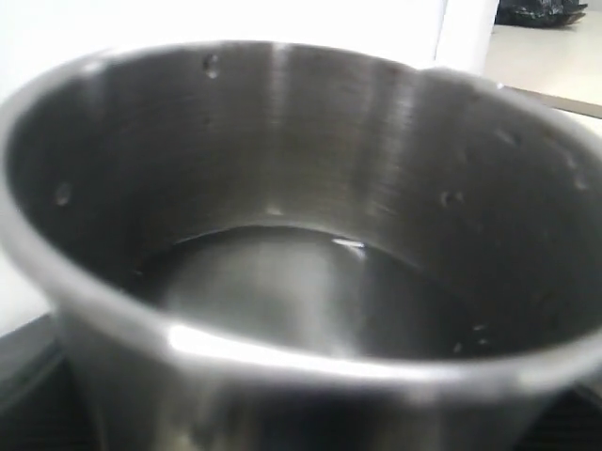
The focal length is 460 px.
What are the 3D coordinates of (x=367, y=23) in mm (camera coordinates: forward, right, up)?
(573, 84, 222)

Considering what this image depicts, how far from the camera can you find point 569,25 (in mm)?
1591

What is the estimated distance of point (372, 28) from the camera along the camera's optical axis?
583mm

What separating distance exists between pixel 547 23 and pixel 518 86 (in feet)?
2.848

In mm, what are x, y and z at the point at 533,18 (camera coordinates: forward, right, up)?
(1645, 825, 655)

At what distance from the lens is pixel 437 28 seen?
0.692 meters

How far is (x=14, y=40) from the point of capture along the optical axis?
31.5cm

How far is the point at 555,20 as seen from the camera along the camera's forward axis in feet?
5.373

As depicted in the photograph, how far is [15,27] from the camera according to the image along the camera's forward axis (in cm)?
31.1

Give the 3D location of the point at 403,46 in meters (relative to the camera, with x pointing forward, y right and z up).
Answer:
(0.644, 0.144, 0.219)

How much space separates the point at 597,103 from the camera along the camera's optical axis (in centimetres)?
88.5

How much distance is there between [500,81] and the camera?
3.333 feet

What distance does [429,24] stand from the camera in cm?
67.2
